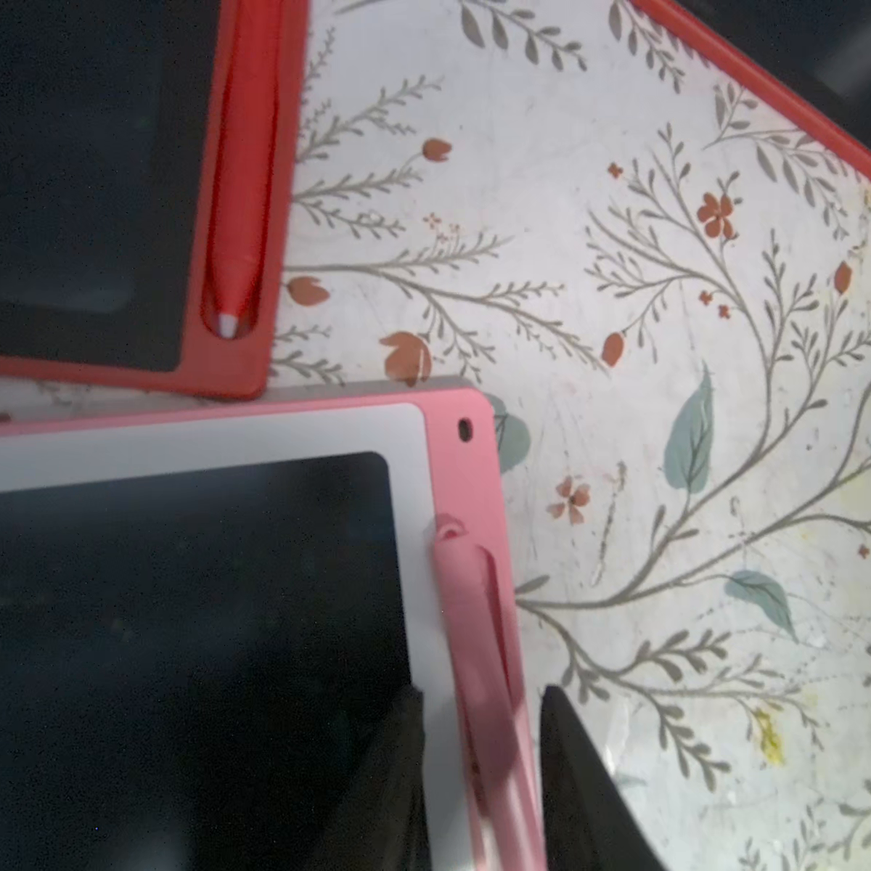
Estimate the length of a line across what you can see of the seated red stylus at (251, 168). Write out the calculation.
True span ≈ 1.1 cm
Opposite edges: (215, 165), (272, 171)
Span in the image = √((272 - 215)² + (171 - 165)²) = 57 px
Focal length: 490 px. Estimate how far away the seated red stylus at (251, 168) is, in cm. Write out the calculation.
Depth = focal length × true span / span in the image = 490 × 1.1 / 57 = 9.5 cm
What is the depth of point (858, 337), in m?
0.147
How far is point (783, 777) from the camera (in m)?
0.127
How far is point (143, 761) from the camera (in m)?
0.086
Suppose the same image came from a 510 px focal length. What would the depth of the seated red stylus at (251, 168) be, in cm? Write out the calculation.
Depth = focal length × true span / span in the image = 510 × 1.1 / 57 = 9.8 cm
